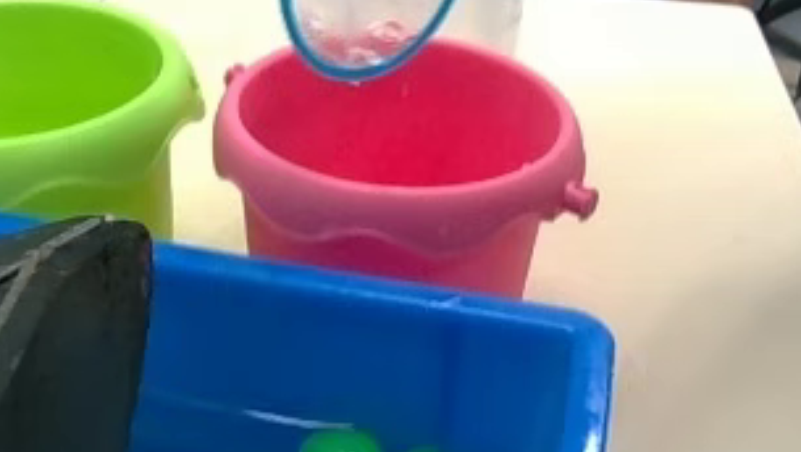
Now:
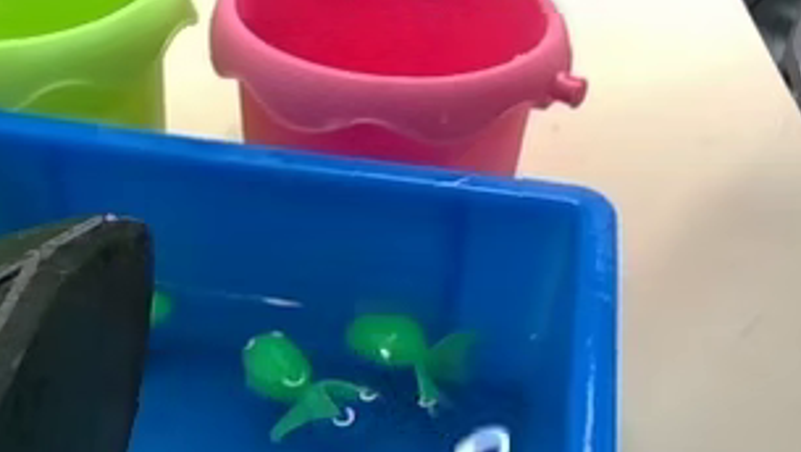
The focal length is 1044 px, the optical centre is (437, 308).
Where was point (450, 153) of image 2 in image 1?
[449, 268]
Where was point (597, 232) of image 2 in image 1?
[592, 363]
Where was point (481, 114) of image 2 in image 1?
[483, 226]
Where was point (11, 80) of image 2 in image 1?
[1, 178]
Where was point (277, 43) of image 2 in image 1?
[274, 146]
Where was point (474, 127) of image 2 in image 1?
[475, 240]
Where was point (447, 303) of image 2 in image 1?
[438, 427]
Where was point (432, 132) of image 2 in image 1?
[429, 244]
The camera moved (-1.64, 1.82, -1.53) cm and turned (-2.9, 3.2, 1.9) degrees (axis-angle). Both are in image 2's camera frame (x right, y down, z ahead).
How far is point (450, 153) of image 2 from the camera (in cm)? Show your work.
Match in image 1: (449, 268)
Lens distortion: small
Without the rotation = (449, 268) rotated by (2.9, -3.2, -1.9) degrees = (388, 215)
Parallax in x = 388 - 450 = -62 px
Pixels from centre = 388 - 437 = -49 px
Depth = (focal length · move right - pixels from centre · move ahead) / parallax = (1044 · (-1.64) - (-49) · (-1.53)) / (-62) = (-1712.16 - 74.97) / (-62) = -1787.13 / (-62) = 28.8 cm
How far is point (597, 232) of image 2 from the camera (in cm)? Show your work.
Match in image 1: (592, 363)
Lens distortion: small
Without the rotation = (592, 363) rotated by (2.9, -3.2, -1.9) degrees = (534, 306)
Parallax in y = 306 - 232 = 74 px
Pixels from centre = 306 - 308 = -2 px
Depth = (focal length · move down - pixels from centre · move ahead) / parallax = (1044 · 1.82 - (-2) · (-1.53)) / 74 = (1900.08 - 3.06) / 74 = 1897.02 / 74 = 25.6 cm
